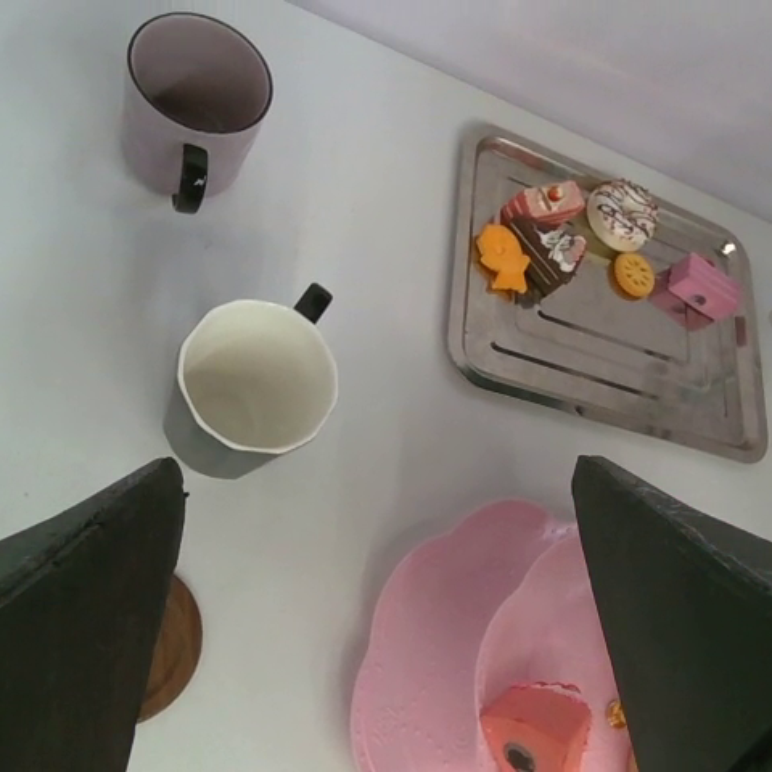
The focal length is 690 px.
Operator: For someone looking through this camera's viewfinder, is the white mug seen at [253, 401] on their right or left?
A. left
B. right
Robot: A.
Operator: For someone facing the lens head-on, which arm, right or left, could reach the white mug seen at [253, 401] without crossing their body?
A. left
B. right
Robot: B.
